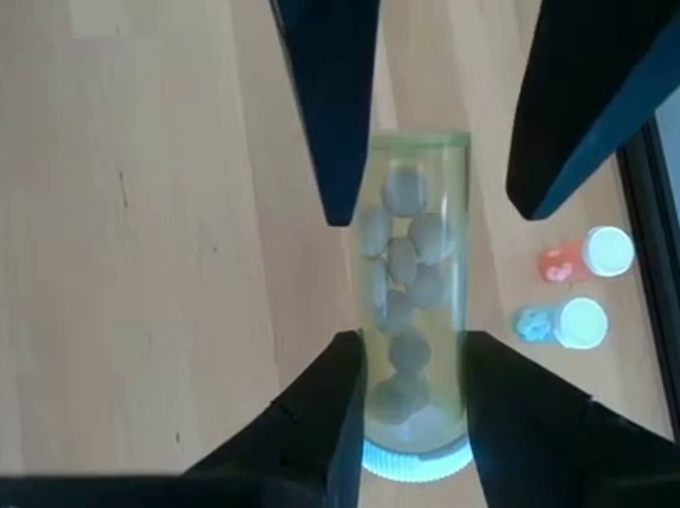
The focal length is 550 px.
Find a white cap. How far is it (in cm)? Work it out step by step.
Pixel: (606, 247)
Endpoints: (608, 227), (608, 275)
Size in the image = 275 - 227 = 48 px
Actual size ~ 2.6 cm
Distance = focal length * actual size / size in the image = 550 * 2.6 / 48 = 29.8 cm
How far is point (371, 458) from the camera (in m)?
0.099
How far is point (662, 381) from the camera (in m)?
0.334
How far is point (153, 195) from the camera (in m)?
0.311
